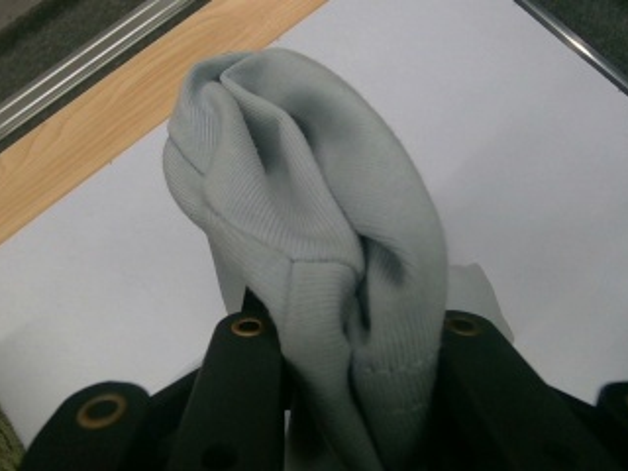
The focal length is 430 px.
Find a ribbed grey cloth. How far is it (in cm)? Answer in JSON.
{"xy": [295, 179], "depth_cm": 7.9}
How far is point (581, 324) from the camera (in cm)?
33.2
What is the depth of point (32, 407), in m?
0.346
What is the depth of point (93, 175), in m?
0.391
